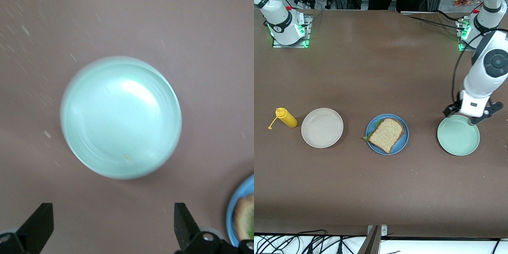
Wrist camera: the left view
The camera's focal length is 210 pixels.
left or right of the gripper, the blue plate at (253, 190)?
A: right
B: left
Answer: A
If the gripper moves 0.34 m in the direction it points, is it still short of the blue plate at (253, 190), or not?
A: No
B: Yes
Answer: A
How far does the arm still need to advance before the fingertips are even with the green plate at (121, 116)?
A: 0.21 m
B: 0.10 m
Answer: A
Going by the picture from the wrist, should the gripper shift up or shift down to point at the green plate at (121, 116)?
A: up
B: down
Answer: A
